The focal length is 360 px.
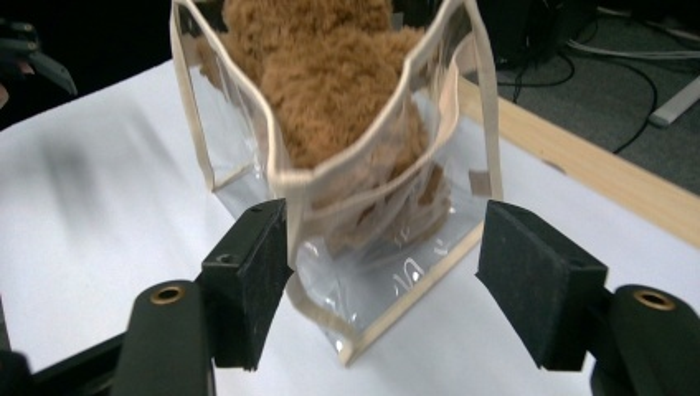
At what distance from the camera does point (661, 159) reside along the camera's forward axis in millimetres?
1285

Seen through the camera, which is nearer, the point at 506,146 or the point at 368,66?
the point at 368,66

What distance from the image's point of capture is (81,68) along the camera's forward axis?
0.904 meters

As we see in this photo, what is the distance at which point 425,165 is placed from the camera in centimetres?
24.4

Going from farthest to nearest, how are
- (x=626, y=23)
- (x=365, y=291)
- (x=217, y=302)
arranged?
(x=626, y=23)
(x=365, y=291)
(x=217, y=302)

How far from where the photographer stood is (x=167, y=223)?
14.98 inches

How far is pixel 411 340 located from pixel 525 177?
0.212 m

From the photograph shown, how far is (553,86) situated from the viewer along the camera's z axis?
5.198 ft

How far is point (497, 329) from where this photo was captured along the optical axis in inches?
11.09

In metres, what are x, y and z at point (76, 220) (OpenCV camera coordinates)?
(-0.302, 0.025, 0.394)

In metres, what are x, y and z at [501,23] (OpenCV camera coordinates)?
(0.645, -0.744, 1.522)

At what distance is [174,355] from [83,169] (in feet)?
1.650

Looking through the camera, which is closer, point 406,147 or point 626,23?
point 406,147

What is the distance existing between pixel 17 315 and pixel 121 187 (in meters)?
0.157

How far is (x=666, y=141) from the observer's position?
1335 mm

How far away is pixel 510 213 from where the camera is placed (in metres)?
0.089

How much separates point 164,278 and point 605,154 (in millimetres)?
498

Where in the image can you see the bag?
(347, 190)
